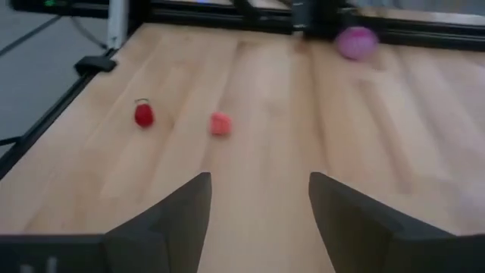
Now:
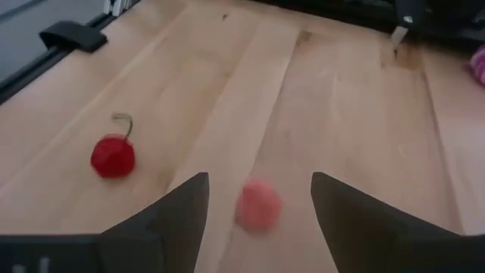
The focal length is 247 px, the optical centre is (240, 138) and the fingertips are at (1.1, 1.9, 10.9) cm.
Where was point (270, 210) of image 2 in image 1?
[225, 124]
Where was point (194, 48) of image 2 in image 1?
[172, 62]
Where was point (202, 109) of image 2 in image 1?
[184, 92]
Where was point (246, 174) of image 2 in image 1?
[212, 112]
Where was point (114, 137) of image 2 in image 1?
[143, 104]
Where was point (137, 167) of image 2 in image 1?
[155, 121]
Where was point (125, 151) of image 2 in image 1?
[149, 112]
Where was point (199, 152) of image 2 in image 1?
[186, 112]
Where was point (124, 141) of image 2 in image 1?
[148, 106]
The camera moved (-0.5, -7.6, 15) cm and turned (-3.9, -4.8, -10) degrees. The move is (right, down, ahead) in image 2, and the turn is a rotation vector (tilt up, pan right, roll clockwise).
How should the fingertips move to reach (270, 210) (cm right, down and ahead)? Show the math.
Same point in image 1: (225, 124)
Lens distortion: small
Without the rotation = (225, 124) rotated by (3.9, 4.8, 10) degrees = (250, 107)
Disparity in y = 107 - 210 = -103 px
Pixels from centre = 107 - 138 = -31 px
Depth = (focal length × move down - pixels from centre × move ahead) / disparity = (247 × (-7.6) - (-31) × 15) / (-103) = (-1877.2 - (-465)) / (-103) = -1412.2 / (-103) = 13.7 cm
Right of the camera = (x - centre x) × depth / focal length = (270 - 240) × 13.7 / 247 = 1.7 cm
Down from the camera = (y - centre y) × depth / focal length = (210 - 138) × 13.7 / 247 = 4.0 cm
From the fingertips = (right, down, depth) - fingertips = (1.7, 4.0, 13.7) - (1.1, 1.9, 10.9) = (0.6, 2.1, 2.8) cm
Between the fingers? no
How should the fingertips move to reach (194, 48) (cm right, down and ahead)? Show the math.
Same point in image 1: (172, 62)
Lens distortion: small
Without the rotation = (172, 62) rotated by (3.9, 4.8, 10) degrees = (208, 36)
Disparity in x = 208 - 194 = 14 px
Pixels from centre = 208 - 240 = -32 px
Depth = (focal length × move right - pixels from centre × move ahead) / disparity = (247 × (-0.5) - (-32) × 15) / 14 = (-123.5 - (-480)) / 14 = 356.5 / 14 = 25.5 cm
Right of the camera = (x - centre x) × depth / focal length = (194 - 240) × 25.5 / 247 = -4.7 cm
Down from the camera = (y - centre y) × depth / focal length = (48 - 138) × 25.5 / 247 = -9.3 cm
From the fingertips = (right, down, depth) - fingertips = (-4.7, -9.3, 25.5) - (1.1, 1.9, 10.9) = (-5.8, -11.2, 14.6) cm
Between the fingers? no
